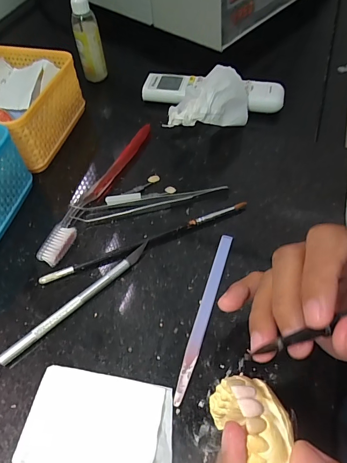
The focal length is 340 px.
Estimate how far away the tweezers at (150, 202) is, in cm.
32.0
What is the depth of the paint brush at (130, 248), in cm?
29.5
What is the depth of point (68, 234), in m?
0.325
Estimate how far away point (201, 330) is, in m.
0.257
